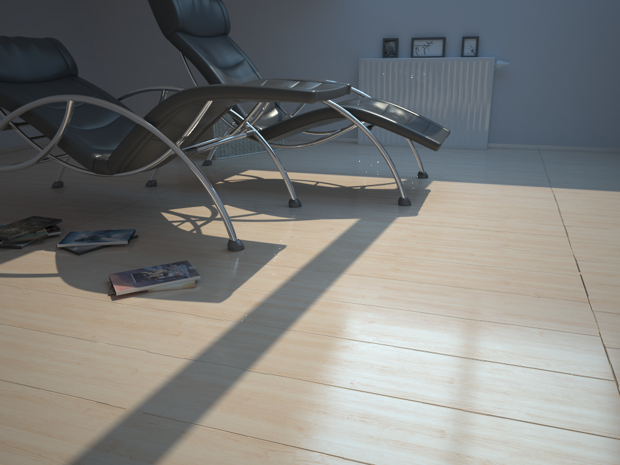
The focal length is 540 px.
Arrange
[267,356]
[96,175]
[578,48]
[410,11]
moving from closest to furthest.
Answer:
[267,356]
[96,175]
[578,48]
[410,11]

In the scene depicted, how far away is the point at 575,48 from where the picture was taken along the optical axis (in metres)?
4.53

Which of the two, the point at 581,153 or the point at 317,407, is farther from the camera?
the point at 581,153

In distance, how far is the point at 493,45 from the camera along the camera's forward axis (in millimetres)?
4719

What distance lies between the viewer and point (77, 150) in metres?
2.62

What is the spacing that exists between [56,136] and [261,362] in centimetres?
170

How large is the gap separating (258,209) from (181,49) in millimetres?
1147

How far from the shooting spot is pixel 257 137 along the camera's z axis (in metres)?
3.06

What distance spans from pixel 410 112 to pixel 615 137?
220 centimetres

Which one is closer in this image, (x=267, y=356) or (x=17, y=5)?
(x=267, y=356)

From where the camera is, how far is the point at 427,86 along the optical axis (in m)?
4.88

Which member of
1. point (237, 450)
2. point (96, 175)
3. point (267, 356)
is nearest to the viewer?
point (237, 450)

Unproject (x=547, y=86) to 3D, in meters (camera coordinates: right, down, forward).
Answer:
(2.05, -1.26, 4.68)

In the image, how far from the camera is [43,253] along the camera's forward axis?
95.2 inches

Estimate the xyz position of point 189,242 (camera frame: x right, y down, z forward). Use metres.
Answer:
(-0.56, 0.05, 2.54)

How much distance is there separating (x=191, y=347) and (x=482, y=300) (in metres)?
1.01

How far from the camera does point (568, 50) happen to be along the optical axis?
4543 millimetres

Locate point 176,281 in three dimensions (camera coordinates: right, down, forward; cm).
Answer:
(-50, 18, 204)

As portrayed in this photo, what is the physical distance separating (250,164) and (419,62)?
5.99ft

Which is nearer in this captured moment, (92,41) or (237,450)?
(237,450)

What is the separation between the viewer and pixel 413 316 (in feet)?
5.88

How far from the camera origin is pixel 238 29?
543 centimetres

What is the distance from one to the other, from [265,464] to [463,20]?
4528 mm
